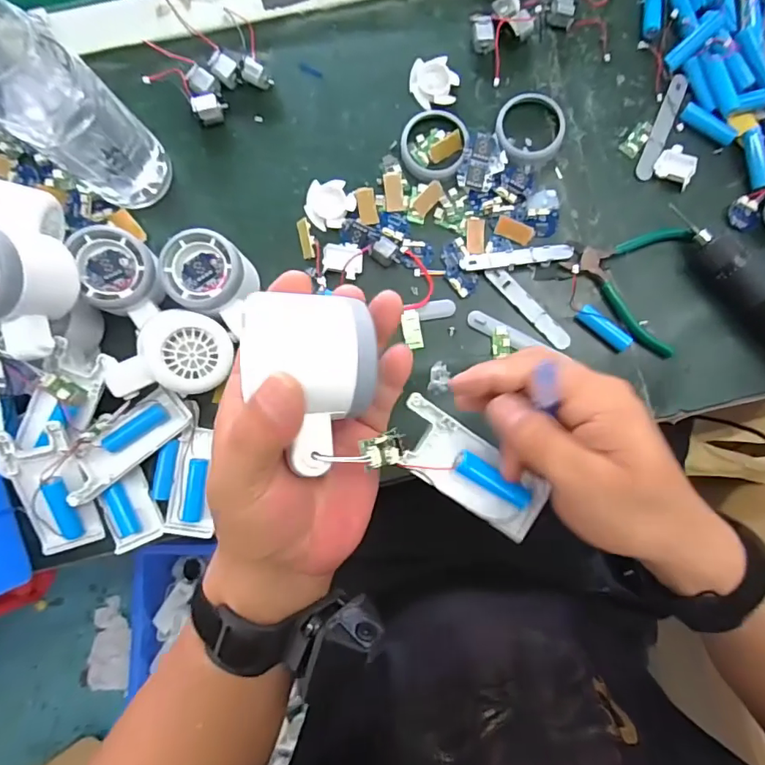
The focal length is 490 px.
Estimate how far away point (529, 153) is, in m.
0.412
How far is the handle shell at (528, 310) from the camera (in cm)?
41.6
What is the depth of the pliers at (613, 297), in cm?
41.5
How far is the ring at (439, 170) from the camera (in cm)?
41.2
